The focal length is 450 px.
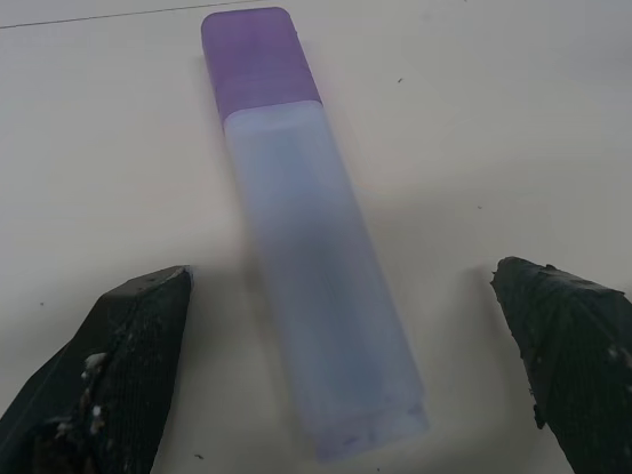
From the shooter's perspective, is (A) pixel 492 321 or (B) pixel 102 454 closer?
(B) pixel 102 454

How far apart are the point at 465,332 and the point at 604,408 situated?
0.042 meters

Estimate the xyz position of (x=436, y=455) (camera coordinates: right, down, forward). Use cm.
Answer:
(2.5, 4.6, 9.4)

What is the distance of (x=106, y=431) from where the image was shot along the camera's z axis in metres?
0.061

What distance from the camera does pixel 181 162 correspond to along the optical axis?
127 mm

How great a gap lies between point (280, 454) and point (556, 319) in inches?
2.33

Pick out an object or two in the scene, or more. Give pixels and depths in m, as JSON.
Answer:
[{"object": "marker", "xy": [309, 271], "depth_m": 0.097}]

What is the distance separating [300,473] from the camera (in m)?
0.091

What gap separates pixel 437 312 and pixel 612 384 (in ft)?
0.155

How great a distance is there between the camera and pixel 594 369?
0.068 meters

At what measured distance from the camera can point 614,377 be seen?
0.211 ft

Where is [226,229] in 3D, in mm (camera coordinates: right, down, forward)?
(-23, -2, 118)

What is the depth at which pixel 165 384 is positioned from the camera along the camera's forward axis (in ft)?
0.265

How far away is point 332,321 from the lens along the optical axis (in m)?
0.092

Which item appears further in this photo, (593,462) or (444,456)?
(444,456)

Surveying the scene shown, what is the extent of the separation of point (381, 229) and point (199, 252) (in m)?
0.048

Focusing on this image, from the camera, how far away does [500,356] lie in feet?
0.344
